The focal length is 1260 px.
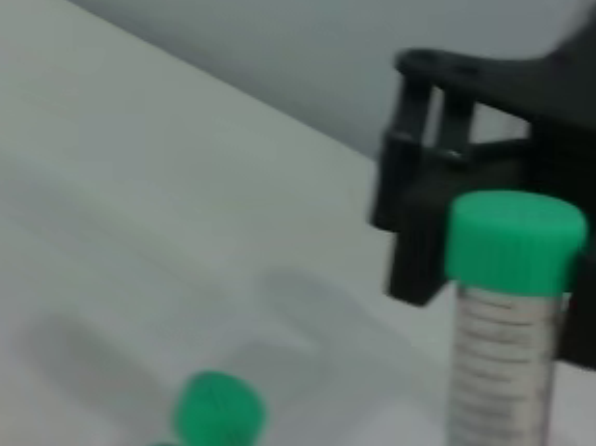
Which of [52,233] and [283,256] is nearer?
[52,233]

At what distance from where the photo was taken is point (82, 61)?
0.736 m

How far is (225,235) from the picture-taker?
0.631 meters

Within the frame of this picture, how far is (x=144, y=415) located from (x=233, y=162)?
0.261m

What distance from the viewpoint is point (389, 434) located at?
1.787ft

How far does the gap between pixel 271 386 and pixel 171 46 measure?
0.352 m

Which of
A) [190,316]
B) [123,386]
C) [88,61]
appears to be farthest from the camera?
[88,61]

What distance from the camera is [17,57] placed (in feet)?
2.288

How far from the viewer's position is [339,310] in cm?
62.1

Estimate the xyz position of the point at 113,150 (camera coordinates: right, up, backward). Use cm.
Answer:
(-9.6, 3.8, -65.4)

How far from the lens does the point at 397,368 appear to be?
23.49 inches

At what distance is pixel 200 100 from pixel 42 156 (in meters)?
0.177

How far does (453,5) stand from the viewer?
2.575ft

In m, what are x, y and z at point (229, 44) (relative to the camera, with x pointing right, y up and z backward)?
(-0.044, 0.116, -0.816)

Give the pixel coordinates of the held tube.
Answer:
(497,426)

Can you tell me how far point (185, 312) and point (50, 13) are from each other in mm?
303

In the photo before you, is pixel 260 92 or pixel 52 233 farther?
pixel 260 92

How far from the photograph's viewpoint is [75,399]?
46.1 cm
